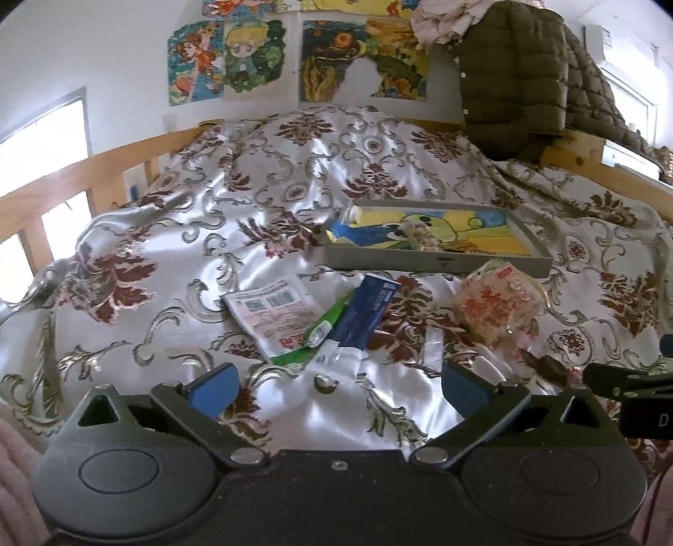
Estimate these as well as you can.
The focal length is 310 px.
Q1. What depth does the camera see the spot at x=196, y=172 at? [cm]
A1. I'd say 64.1 cm.

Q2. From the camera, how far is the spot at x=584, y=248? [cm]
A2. The spot at x=584, y=248 sits about 46.7 cm away.

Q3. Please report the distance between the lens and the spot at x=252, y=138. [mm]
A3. 813 mm or so.

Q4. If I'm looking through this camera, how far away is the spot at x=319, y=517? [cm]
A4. Approximately 4.3 cm.

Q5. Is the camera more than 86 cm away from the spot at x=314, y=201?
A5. No.

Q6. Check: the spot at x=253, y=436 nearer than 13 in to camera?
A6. Yes.

